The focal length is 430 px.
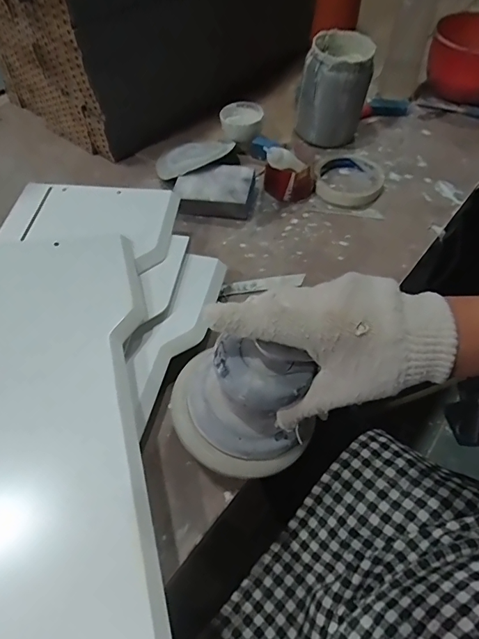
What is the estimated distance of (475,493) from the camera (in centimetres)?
40.7

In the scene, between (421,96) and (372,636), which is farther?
(421,96)

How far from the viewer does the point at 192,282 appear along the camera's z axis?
1.448 ft

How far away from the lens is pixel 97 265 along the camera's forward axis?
1.318 ft

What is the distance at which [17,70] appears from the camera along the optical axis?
0.654m

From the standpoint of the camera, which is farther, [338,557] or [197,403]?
[338,557]

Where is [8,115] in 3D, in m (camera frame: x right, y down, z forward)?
(-0.385, -0.339, 0.708)

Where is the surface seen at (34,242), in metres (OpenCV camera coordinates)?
(-0.194, -0.073, 0.404)

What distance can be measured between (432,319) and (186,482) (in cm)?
23.3

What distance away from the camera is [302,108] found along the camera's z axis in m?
0.628

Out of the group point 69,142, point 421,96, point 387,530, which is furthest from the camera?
point 421,96

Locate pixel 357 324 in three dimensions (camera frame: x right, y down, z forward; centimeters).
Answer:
(7.4, 0.3, 26.6)

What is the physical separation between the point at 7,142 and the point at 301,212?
0.476m

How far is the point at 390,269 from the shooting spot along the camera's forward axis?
1.653ft

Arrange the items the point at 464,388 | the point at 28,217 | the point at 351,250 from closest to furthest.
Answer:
the point at 464,388
the point at 28,217
the point at 351,250

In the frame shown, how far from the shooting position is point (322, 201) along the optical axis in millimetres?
576

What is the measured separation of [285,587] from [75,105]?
64.9 cm

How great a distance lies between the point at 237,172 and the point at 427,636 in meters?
0.507

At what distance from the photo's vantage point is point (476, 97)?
788 millimetres

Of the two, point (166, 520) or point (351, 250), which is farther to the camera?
point (351, 250)

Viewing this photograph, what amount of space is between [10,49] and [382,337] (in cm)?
69.2

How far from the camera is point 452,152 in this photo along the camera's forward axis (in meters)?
0.651
